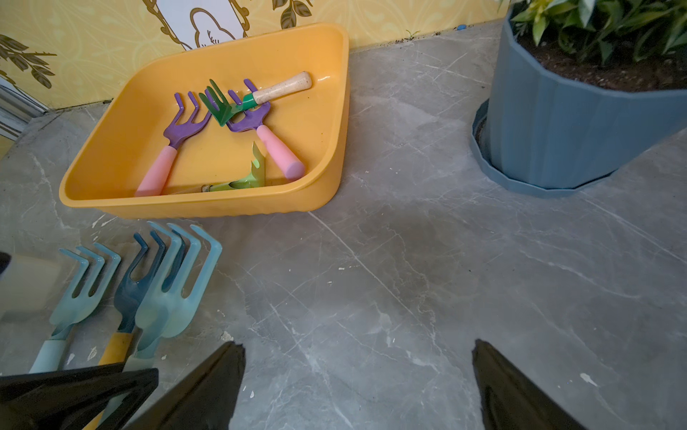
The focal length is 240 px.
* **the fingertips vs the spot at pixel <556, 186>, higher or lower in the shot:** lower
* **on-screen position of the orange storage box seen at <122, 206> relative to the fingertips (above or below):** above
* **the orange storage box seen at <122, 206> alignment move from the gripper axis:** 25.8 cm to the left, 2.5 cm down
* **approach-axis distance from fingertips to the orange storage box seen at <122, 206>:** 18.3 cm
